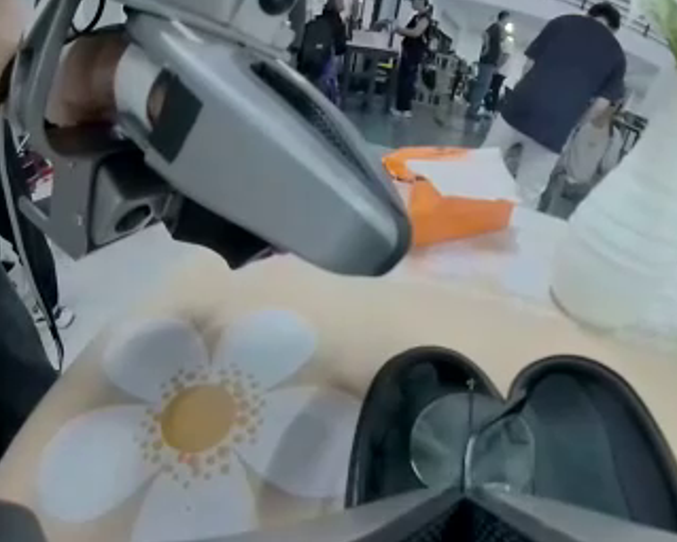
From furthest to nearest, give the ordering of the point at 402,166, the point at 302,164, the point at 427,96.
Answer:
the point at 427,96, the point at 402,166, the point at 302,164

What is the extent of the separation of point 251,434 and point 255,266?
0.15 m

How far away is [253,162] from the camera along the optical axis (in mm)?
91

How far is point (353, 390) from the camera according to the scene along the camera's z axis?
0.17 metres

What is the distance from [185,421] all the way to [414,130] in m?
3.70

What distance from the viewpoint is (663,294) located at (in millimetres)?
247

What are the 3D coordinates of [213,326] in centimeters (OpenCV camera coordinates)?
(-8.4, 3.4, 22.2)

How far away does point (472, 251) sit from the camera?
0.30m

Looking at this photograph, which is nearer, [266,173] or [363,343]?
[266,173]

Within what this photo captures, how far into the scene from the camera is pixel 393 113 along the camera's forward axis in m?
3.84

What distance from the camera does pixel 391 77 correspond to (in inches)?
147.58

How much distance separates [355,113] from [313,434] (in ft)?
13.39

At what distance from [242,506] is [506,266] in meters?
0.28

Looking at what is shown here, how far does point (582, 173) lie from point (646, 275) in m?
2.35

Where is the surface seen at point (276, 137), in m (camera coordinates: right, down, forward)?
(-0.018, -0.035, 0.089)

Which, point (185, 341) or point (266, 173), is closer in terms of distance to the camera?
point (266, 173)

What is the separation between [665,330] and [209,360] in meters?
0.39

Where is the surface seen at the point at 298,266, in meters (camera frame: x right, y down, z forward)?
(-0.033, -0.004, 0.276)

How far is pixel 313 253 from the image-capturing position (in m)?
0.10

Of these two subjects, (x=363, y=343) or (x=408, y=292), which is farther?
(x=408, y=292)

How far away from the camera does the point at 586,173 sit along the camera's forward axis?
1.82 m

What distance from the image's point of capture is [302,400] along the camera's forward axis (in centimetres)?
17.2

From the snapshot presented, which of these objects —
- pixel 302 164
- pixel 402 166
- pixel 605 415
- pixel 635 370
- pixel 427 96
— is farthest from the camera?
pixel 427 96
